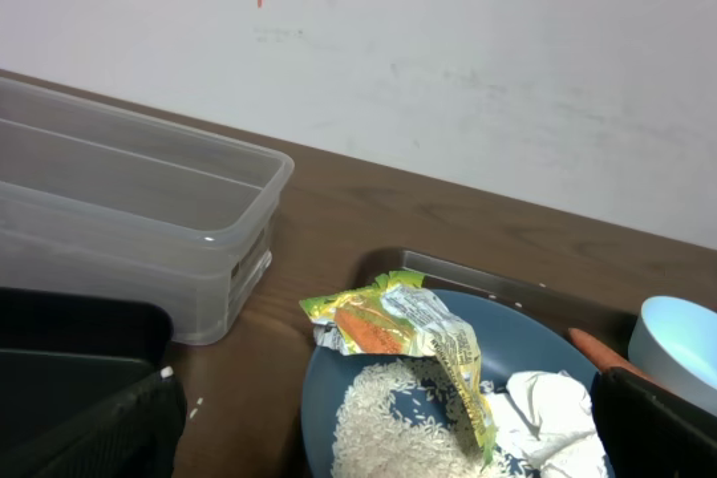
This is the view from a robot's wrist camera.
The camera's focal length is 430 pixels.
Query: If every pixel's x were replaced by width minus x, which side would the light blue bowl located at [708, 360] land on, left or right? Format: JSON
Result: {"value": "left"}
Query: For someone looking through this camera's viewfinder, is the black tray located at [557, 310] on their right or left? Format: JSON
Result: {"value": "right"}
